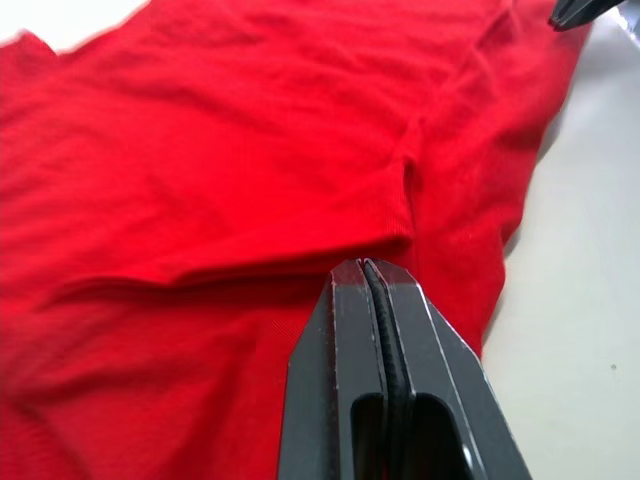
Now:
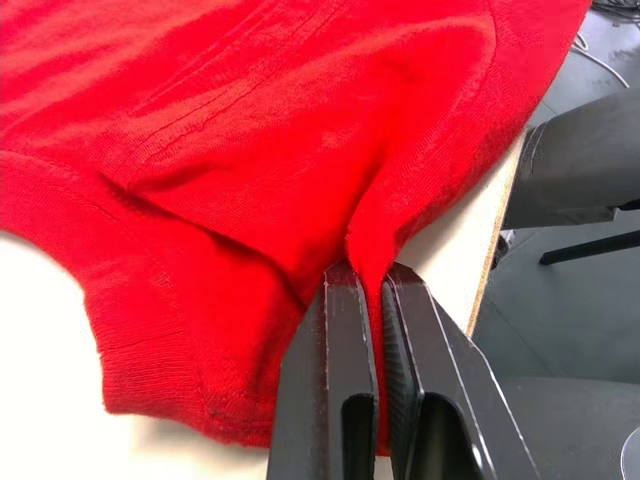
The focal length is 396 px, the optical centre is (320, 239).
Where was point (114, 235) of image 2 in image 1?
out of view
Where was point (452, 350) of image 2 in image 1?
on the gripper
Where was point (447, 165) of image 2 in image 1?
moved
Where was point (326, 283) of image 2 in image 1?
on the gripper
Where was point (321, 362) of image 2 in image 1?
on the gripper
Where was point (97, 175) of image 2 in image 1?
out of view
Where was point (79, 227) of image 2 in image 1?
out of view
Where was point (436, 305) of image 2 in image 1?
on the gripper
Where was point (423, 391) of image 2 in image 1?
on the gripper
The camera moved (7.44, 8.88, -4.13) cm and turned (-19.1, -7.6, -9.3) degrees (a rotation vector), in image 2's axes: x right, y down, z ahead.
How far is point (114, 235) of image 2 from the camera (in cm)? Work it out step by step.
In image 1: out of view, so can't triangulate
Depth ≈ 10.4 cm
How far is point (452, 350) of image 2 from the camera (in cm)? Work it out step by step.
In image 1: it moves with the camera, so can't triangulate
Depth ≈ 6.4 cm
